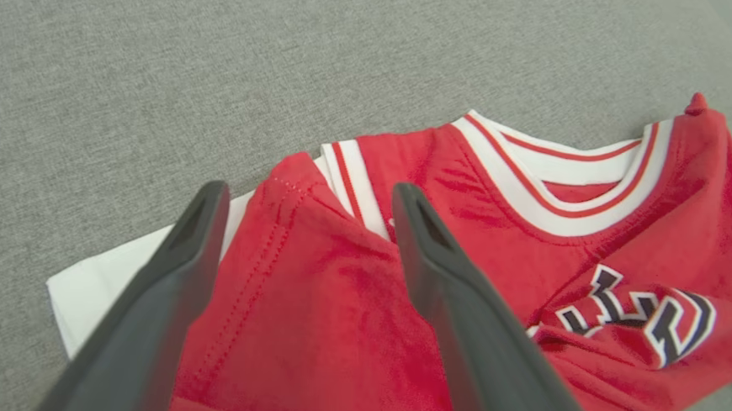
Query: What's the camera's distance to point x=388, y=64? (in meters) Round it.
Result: 0.22 meters
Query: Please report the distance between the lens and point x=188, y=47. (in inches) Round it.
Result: 7 inches
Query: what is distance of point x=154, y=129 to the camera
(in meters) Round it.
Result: 0.16 meters
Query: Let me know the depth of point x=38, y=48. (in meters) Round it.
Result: 0.15 meters
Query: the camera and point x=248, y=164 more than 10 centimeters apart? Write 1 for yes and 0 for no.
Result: 1
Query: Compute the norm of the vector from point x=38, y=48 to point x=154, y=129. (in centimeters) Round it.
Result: 7 centimeters
